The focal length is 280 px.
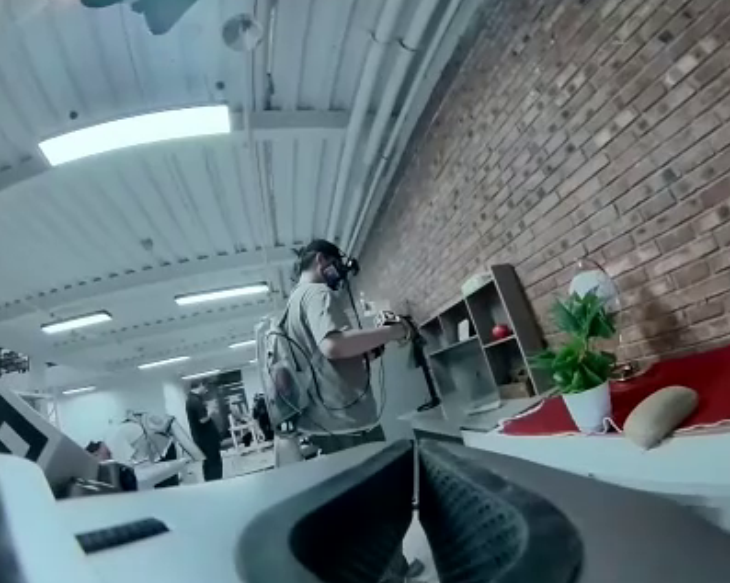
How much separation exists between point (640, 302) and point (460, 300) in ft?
2.880

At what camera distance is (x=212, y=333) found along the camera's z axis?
429.7 cm

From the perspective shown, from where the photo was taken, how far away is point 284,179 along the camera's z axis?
255.6 centimetres

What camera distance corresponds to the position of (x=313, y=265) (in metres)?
1.253

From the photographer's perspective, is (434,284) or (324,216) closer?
(434,284)

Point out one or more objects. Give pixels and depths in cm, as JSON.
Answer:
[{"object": "potted plant", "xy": [581, 354], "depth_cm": 44.7}]

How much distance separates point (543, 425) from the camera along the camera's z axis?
1.845 feet

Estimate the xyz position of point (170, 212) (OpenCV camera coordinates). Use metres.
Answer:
(-1.921, -0.767, 2.477)

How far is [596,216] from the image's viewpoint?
747 millimetres

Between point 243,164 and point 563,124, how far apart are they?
2349 millimetres

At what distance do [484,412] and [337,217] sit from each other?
85.65 inches

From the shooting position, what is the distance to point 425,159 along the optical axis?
175.9cm

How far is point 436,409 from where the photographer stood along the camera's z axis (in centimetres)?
156.6

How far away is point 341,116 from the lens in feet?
6.414

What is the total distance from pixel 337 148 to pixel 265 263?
5.879ft

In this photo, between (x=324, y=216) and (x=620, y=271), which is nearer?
(x=620, y=271)

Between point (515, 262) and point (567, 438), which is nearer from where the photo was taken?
point (567, 438)

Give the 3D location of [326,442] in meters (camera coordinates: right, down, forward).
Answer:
(-0.161, 0.574, 0.994)
